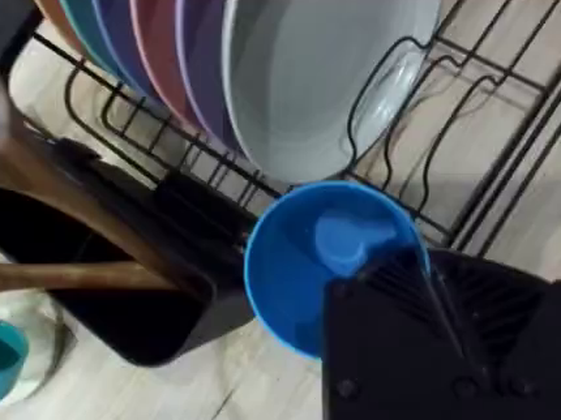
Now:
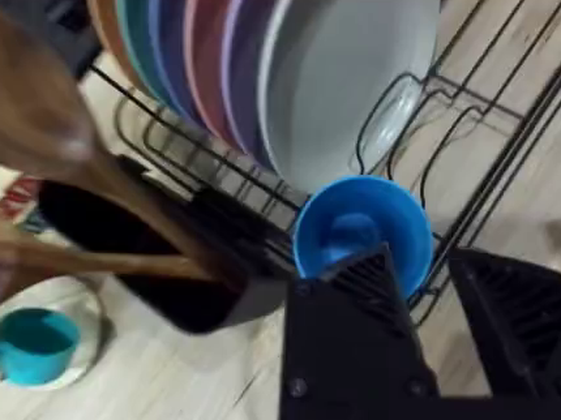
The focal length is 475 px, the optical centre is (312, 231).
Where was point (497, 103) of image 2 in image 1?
[514, 72]
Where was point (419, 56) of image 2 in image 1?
[421, 16]
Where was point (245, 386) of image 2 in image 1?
[222, 402]
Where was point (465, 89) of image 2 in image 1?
[475, 55]
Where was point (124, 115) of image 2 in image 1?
[77, 89]
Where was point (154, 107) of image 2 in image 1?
[114, 81]
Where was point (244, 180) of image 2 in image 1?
[218, 164]
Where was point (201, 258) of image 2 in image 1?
[158, 265]
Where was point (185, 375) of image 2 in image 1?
[155, 388]
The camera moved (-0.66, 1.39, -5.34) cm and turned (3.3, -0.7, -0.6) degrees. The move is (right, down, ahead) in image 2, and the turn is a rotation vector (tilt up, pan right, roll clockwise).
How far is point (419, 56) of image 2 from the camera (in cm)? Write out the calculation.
In image 1: (421, 16)
Lens distortion: small
With the camera's turn undone = (421, 16) rotated by (-3.3, 0.7, 0.6) degrees = (427, 49)
Shift in x = 427 - 419 = 8 px, too small to triangulate
Estimated depth: about 36.2 cm
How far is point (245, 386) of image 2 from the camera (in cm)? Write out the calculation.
In image 1: (222, 402)
Lens distortion: small
With the camera's turn undone = (222, 402) rotated by (-3.3, 0.7, 0.6) degrees = (224, 432)
Shift in y = 432 - 386 = 46 px
Pixels from centre = 432 - 231 = 201 px
Depth = (focal length * move down - pixels from centre * move ahead) / shift = (475 * 1.39 - 201 * (-5.34)) / 46 = (660.25 - (-1073.34)) / 46 = 1733.59 / 46 = 37.7 cm
